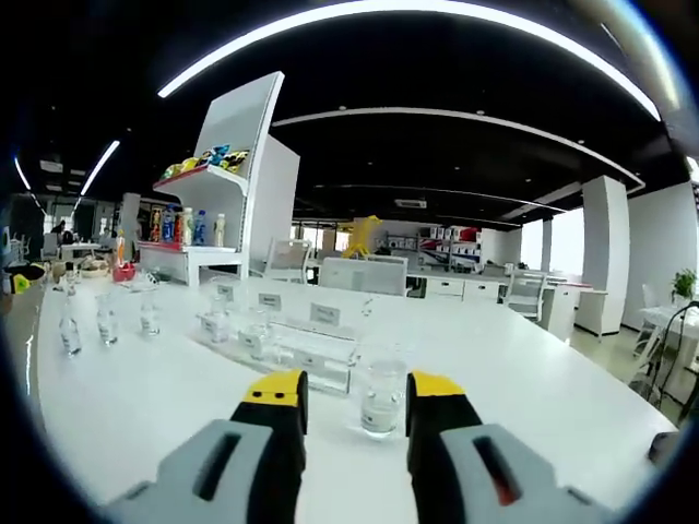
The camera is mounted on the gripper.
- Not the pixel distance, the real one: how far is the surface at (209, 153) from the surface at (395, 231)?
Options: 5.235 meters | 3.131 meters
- 5.235 meters
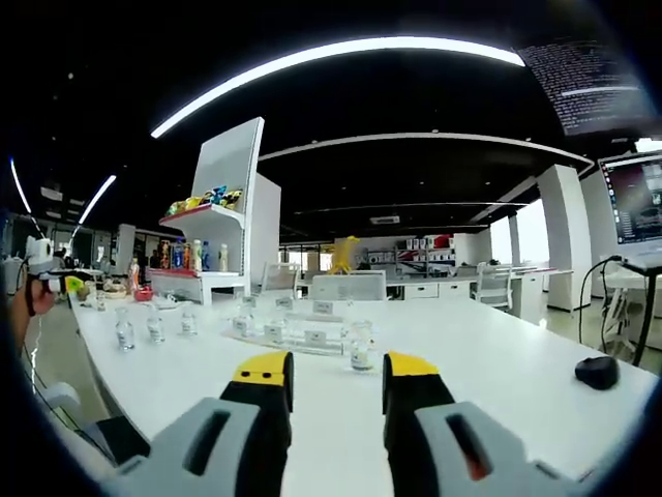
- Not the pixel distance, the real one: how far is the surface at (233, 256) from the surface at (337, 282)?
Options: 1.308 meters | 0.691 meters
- 0.691 meters
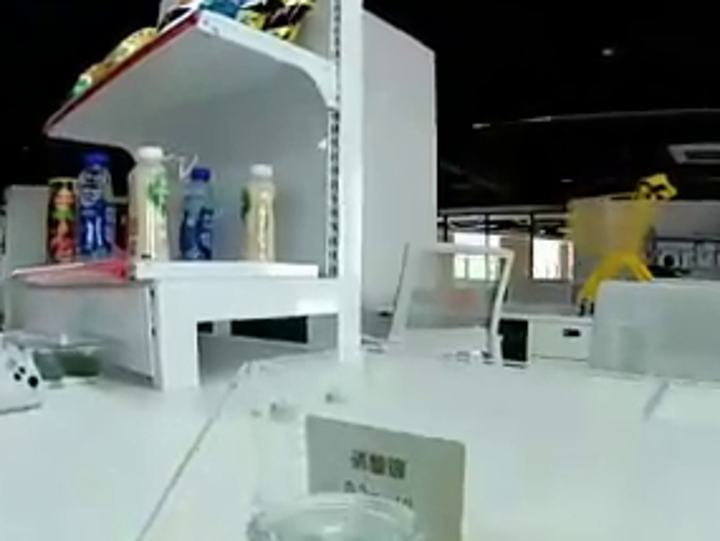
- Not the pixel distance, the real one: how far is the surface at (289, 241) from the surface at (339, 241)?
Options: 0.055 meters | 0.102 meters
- 0.102 meters
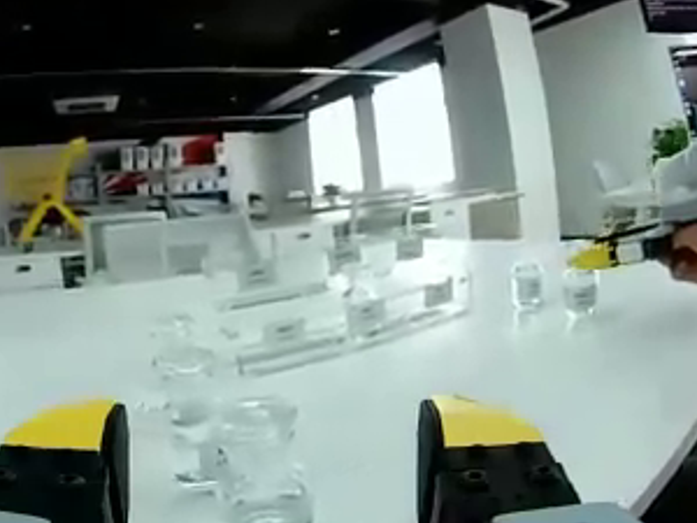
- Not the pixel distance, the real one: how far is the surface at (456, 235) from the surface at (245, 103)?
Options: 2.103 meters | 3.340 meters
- 3.340 meters
